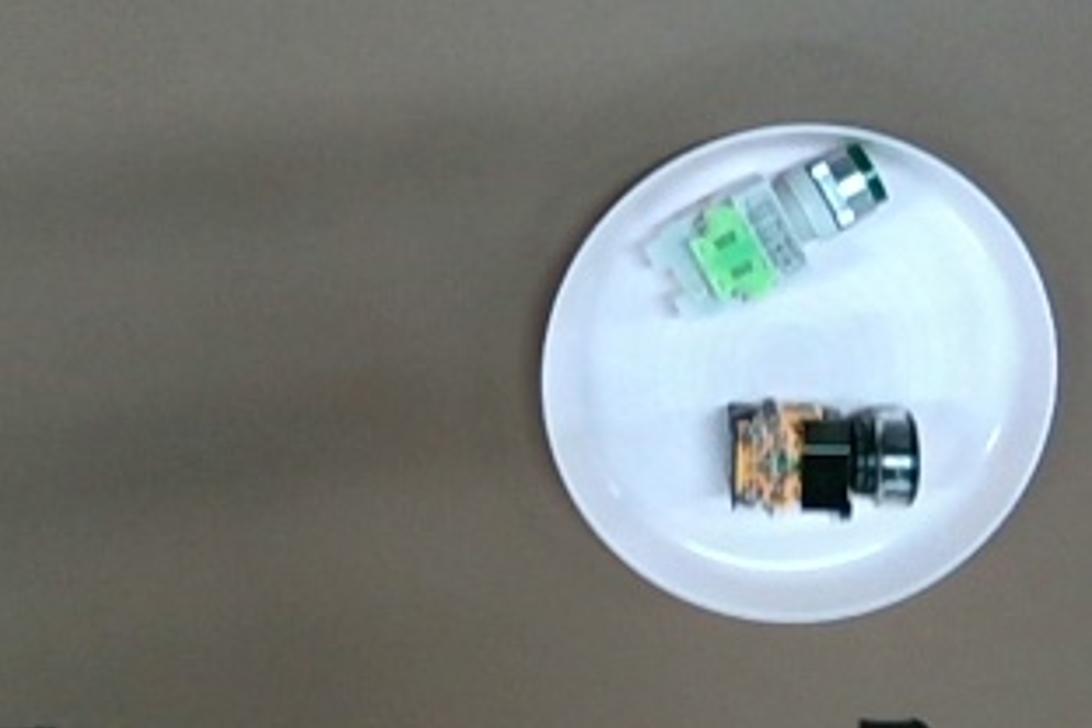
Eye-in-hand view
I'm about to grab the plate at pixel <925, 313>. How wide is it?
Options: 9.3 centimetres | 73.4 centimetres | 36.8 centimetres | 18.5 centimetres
18.5 centimetres
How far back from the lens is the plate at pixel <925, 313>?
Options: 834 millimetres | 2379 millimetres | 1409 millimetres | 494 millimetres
494 millimetres
